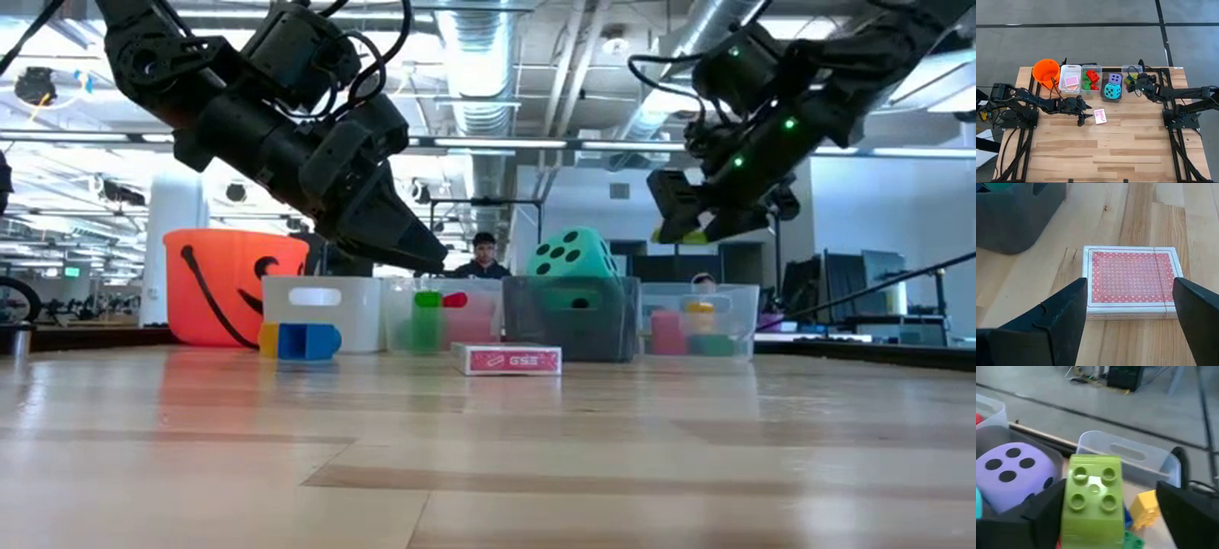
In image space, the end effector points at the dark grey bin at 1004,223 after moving up.
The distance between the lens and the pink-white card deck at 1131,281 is eighteen centimetres.
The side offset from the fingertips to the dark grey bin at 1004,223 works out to ten centimetres to the left.
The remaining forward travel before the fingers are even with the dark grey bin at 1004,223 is seven centimetres.
